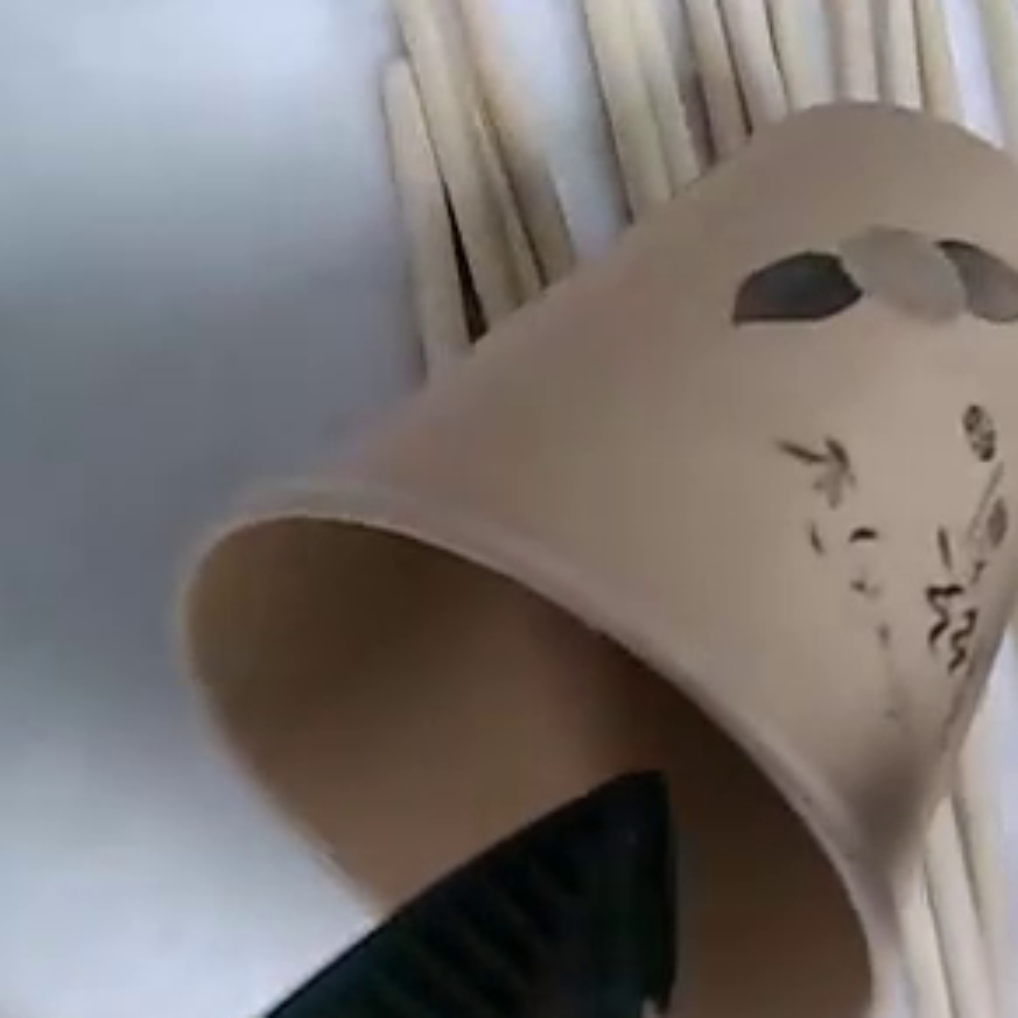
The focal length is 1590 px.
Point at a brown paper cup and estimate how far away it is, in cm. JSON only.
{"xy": [704, 533], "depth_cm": 11.8}
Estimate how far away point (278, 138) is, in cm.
18.9
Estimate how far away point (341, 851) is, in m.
0.157
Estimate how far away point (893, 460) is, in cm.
13.3
